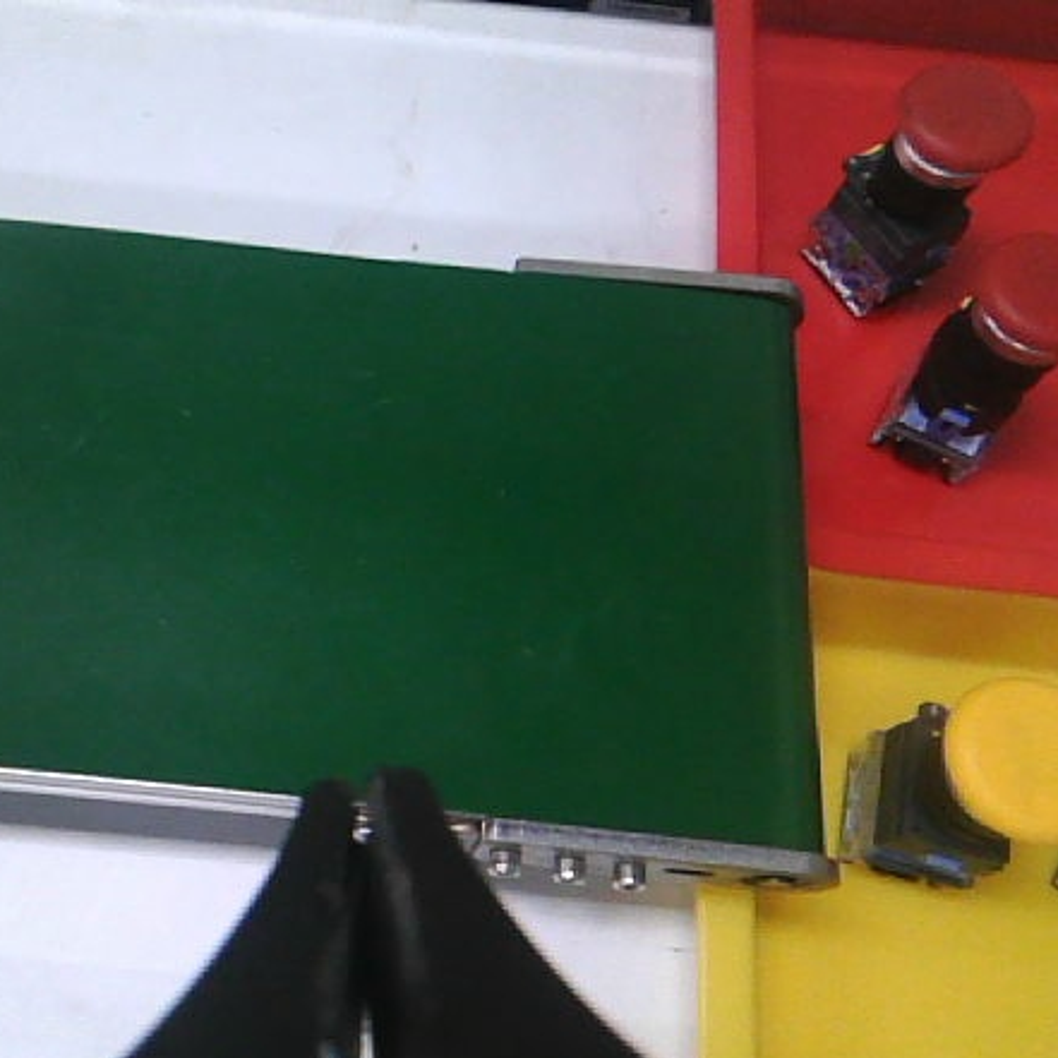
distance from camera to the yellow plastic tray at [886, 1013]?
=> 312 mm.
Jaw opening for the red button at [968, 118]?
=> 36 mm.
